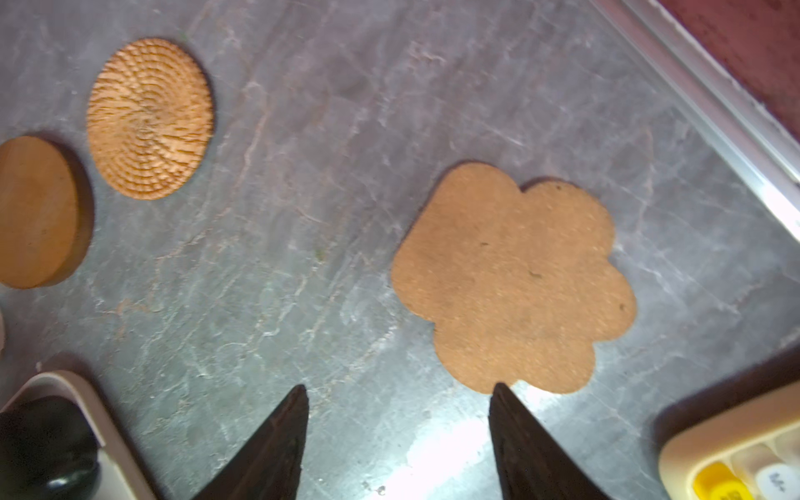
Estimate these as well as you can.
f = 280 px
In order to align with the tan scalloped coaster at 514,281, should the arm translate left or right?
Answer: right
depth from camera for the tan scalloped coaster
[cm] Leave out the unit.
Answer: 15.7
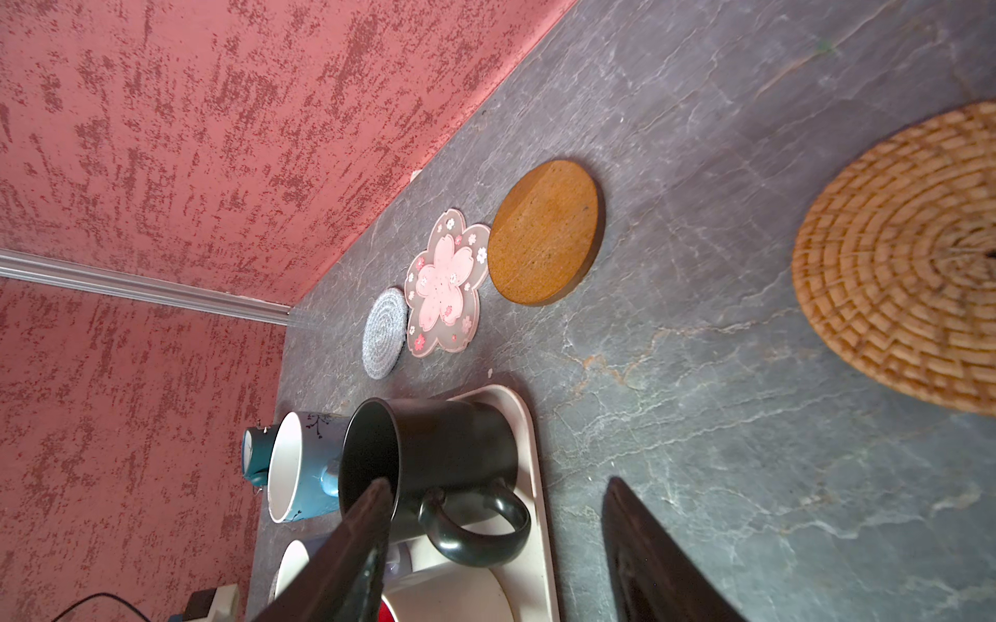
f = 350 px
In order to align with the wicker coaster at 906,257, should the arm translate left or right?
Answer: right
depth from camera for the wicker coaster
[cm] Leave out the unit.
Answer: 13.7
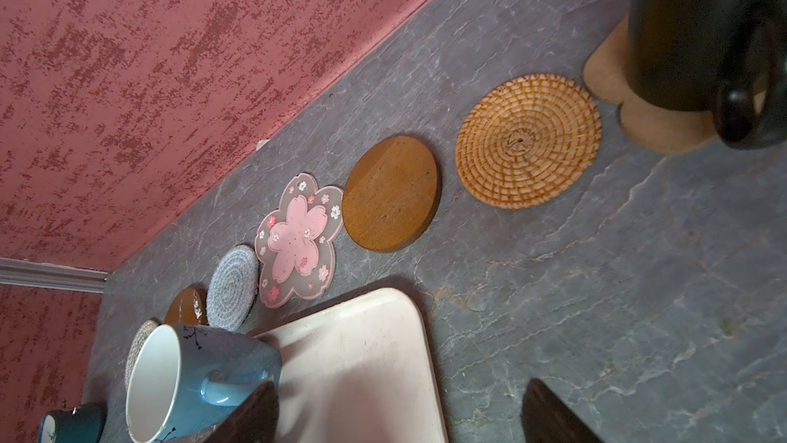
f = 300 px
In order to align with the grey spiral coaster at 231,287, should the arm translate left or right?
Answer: left
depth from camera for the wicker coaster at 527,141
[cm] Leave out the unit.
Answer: 23.6
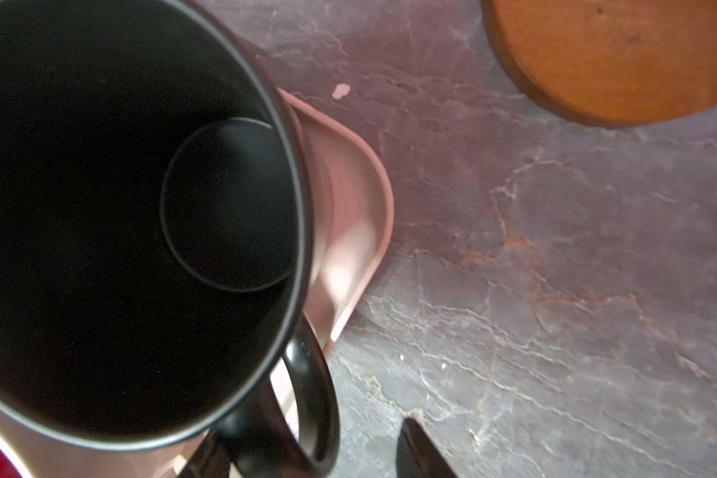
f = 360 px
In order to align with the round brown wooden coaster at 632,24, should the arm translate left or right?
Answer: right
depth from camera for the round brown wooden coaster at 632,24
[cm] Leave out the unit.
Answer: 12.8
